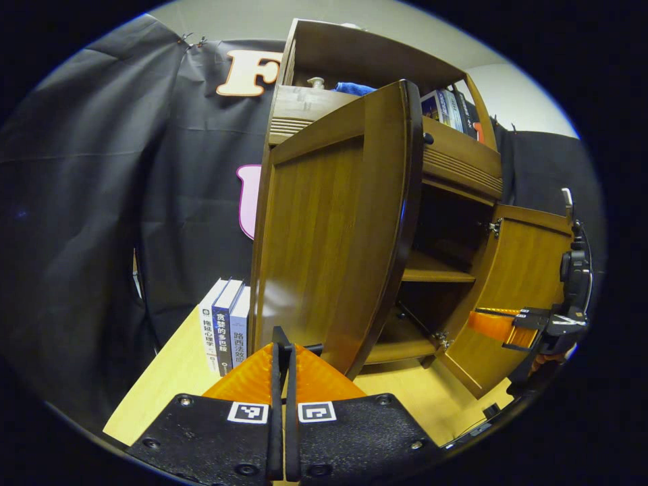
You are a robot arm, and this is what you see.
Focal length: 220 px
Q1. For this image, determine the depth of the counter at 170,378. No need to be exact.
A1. 330 millimetres.

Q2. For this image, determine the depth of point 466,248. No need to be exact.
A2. 499 millimetres.

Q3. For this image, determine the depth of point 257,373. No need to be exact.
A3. 91 millimetres.

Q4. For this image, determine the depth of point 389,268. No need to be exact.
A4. 101 millimetres.

